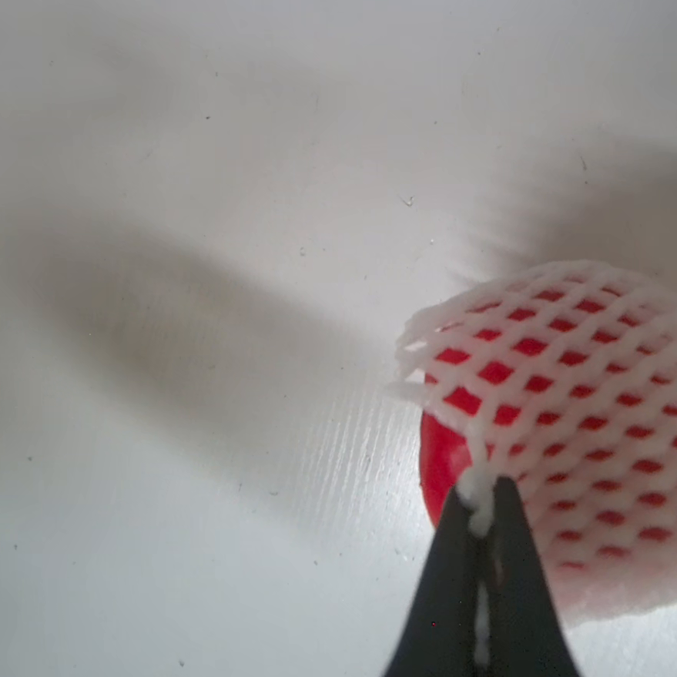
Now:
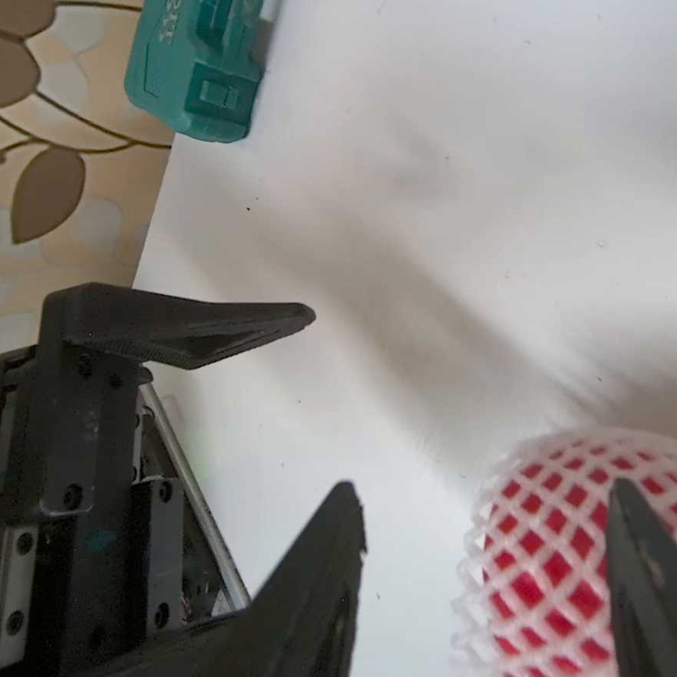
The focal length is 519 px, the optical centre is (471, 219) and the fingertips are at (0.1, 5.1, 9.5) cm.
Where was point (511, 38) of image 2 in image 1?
out of view
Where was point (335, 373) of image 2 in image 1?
[75, 410]
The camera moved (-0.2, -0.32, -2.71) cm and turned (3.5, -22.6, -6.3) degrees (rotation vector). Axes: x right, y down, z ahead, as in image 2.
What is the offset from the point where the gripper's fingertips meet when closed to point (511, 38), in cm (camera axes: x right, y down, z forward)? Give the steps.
In image 1: out of view, so can't triangulate
Depth by eye ≈ 25.9 cm
Right of the camera ≈ 2.0 cm
Down from the camera ≈ -8.5 cm
From the fingertips = (right, down, depth) - fingertips = (2.0, -8.5, 25.9) - (0.1, 5.1, 9.5) = (1.9, -13.6, 16.4) cm
Would the fingertips close on that exact spot? no
